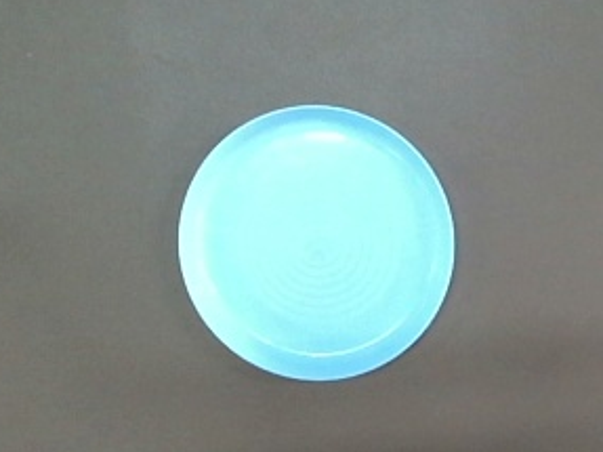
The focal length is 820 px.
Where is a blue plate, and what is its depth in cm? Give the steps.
Location: (314, 232)
Edges: (179, 242), (452, 242)
Size in pixels = 452 − 179 = 273 px
Physical size ≈ 18.4 cm
Depth = focal length × physical size / size in pixels = 820 × 18.4 / 273 = 55.3 cm
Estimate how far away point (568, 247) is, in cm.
57.0
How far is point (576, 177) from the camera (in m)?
0.561
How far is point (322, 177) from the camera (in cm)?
55.0
